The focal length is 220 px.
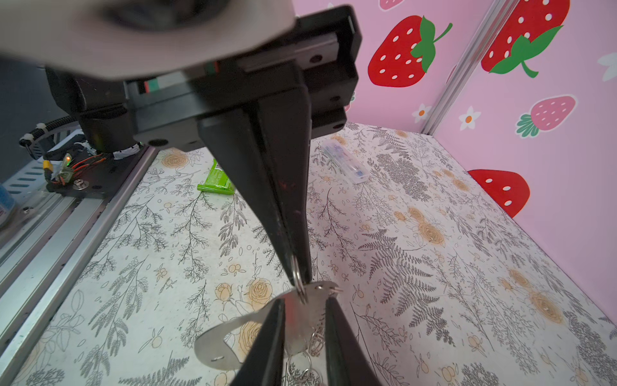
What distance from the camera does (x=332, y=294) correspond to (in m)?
0.132

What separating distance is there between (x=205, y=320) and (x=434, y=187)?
19.35 inches

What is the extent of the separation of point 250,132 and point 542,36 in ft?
2.381

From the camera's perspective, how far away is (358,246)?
32.2 cm

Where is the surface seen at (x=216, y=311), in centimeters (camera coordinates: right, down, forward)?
(-9.1, 12.0, 22.3)

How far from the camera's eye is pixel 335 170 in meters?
0.447

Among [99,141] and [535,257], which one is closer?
[99,141]

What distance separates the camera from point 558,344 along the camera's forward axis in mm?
280

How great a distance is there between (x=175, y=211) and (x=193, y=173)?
7.8 centimetres

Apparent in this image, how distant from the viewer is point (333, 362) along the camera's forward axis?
3.01 inches

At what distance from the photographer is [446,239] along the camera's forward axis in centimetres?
37.4

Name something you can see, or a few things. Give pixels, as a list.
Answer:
- strap (227,330)
- keyring (308,314)

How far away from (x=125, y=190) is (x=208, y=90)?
0.993 feet

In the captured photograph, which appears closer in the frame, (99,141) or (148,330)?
(148,330)

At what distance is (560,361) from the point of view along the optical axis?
264 mm

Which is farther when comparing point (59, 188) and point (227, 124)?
point (59, 188)

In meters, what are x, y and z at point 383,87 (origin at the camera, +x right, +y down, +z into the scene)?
(0.236, -0.283, 0.651)

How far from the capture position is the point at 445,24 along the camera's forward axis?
1.851 feet
